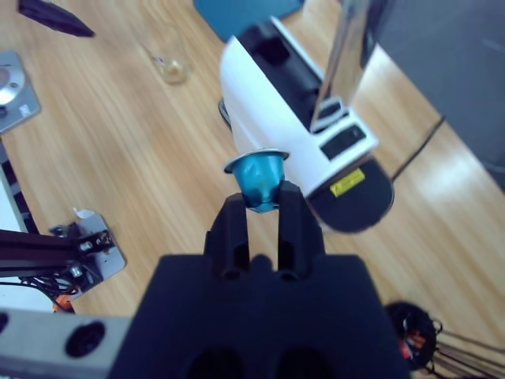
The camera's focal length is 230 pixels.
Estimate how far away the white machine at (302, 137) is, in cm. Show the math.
True size ≈ 26.6 cm
Edges: (226, 46), (374, 224)
Size in pixels = √((374 − 226)² + (224 − 46)²) = 231 px
Depth = focal length × true size ÷ size in pixels = 230 × 26.6 ÷ 231 = 26.5 cm
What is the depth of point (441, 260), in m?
0.434
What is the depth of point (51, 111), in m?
0.460
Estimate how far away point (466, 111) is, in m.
1.418
